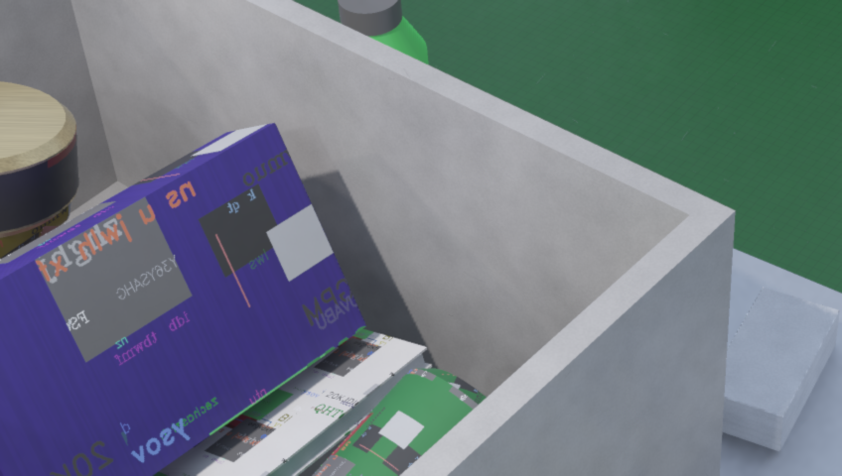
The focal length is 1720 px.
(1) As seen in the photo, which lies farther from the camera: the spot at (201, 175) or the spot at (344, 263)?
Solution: The spot at (344, 263).
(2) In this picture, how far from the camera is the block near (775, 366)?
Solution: 29.0in.
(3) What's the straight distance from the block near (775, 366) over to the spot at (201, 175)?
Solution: 10.2in.
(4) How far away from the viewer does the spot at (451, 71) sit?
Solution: 86.3in.
